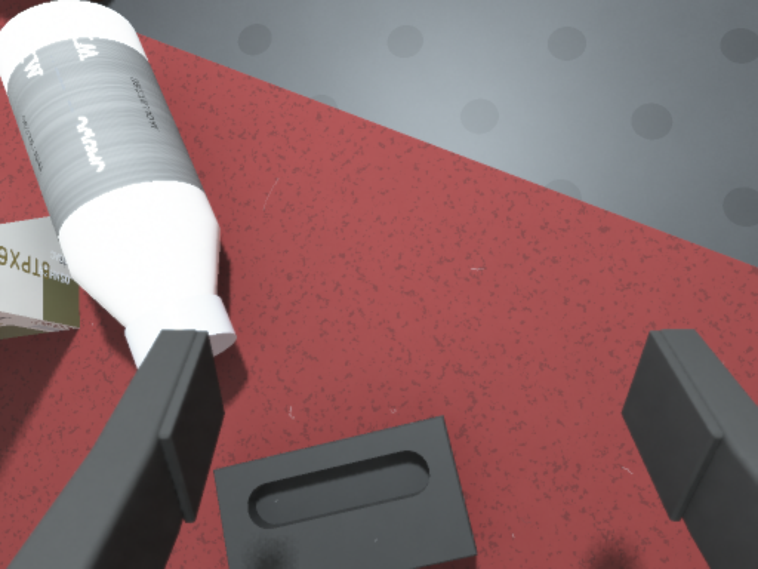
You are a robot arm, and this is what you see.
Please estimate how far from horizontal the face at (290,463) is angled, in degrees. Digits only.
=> 0
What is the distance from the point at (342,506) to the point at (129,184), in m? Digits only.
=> 0.12
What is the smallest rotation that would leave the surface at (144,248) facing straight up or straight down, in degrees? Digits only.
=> 30
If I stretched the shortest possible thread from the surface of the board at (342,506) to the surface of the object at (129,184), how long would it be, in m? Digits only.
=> 0.03
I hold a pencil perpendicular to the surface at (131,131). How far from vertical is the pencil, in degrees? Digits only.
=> 40
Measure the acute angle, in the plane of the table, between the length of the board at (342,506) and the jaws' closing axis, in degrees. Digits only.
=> 13
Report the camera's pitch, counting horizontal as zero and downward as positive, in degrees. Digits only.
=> 77
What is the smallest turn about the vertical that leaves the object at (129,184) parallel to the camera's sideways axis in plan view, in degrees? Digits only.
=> 64
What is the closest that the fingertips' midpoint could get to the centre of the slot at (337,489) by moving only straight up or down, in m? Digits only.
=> 0.04
